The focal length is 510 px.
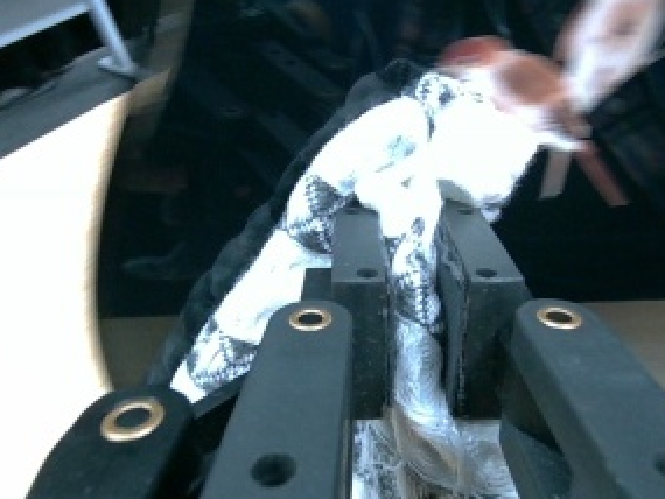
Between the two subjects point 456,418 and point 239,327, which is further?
point 239,327

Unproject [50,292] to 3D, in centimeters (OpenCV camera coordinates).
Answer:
(-16.6, 2.6, 31.0)

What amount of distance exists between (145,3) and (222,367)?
7.661 ft

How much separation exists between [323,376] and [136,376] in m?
0.224

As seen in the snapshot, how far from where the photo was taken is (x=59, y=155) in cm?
41.9

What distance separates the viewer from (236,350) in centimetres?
10.7

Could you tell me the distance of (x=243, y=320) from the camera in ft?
0.354

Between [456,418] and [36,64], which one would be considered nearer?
[456,418]

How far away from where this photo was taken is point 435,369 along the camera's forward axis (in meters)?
0.090

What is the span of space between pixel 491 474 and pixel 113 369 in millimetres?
227

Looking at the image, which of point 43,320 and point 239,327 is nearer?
point 239,327

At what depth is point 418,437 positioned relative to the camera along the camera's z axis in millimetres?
87

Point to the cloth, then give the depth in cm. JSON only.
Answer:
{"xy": [458, 138], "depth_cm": 10.3}

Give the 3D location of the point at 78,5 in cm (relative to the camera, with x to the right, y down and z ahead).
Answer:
(-86.9, -83.7, 180.2)

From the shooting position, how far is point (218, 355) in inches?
4.23

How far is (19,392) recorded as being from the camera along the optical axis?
263 mm

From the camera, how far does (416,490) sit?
91 millimetres

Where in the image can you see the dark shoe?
(164, 208)

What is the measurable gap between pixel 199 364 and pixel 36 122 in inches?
80.51
